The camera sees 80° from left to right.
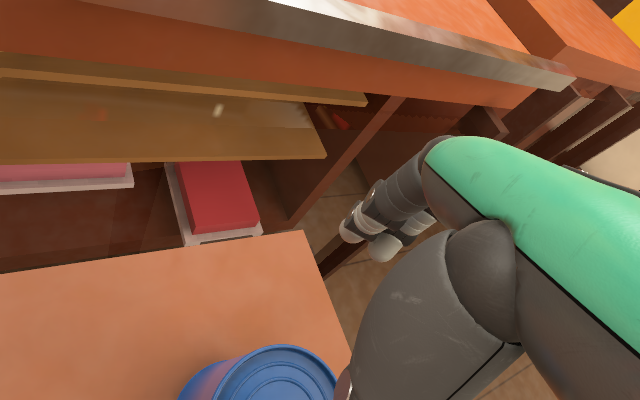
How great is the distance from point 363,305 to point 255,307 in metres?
1.146

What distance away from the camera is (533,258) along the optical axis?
79 millimetres

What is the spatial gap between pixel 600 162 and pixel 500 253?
326.1cm

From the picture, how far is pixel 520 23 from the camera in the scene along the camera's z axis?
40.38 inches

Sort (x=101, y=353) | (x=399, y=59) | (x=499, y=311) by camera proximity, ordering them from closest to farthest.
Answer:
(x=499, y=311)
(x=101, y=353)
(x=399, y=59)

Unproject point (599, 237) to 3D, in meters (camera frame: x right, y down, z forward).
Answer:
(0.052, 0.007, 0.071)

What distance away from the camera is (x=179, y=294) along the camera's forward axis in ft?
0.880

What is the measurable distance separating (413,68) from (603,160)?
286.7 centimetres

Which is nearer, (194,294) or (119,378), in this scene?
(119,378)

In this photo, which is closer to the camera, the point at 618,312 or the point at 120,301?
the point at 618,312

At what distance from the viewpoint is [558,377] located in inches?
2.80

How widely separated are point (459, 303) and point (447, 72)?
519mm

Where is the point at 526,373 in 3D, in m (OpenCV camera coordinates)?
(0.852, 0.716, 1.578)

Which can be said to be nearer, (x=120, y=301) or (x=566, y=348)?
(x=566, y=348)

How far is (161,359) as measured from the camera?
24.2 centimetres

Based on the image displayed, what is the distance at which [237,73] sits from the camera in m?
0.400

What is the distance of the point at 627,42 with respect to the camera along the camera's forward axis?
1.501 m

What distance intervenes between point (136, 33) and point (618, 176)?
318.0 cm

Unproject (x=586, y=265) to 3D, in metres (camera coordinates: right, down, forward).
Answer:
(0.049, 0.012, 0.070)

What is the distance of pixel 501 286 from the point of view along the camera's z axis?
0.085 meters

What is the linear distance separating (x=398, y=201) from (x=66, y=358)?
0.208 meters

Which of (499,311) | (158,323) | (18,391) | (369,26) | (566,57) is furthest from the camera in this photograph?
(566,57)

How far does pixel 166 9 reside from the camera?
0.854ft
